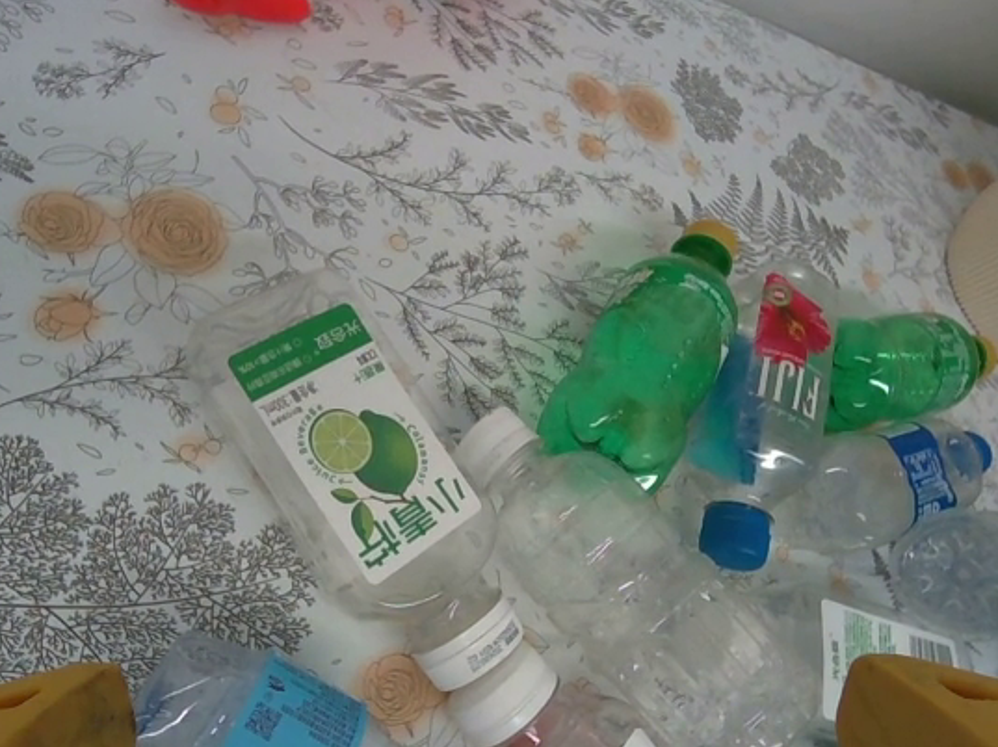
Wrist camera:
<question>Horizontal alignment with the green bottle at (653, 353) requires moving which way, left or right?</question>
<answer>Right</answer>
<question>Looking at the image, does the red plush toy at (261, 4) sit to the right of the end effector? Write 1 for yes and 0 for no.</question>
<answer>0</answer>
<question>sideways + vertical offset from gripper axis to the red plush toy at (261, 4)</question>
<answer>10.1 cm left, then 10.3 cm up</answer>
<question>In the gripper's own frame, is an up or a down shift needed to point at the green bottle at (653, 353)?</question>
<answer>Down</answer>
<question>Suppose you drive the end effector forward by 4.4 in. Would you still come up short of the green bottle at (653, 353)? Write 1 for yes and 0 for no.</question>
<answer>1</answer>
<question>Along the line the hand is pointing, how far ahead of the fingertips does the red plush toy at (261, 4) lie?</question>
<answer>Approx. 31.4 cm</answer>
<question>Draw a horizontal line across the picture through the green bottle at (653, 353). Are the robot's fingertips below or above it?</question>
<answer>Below</answer>
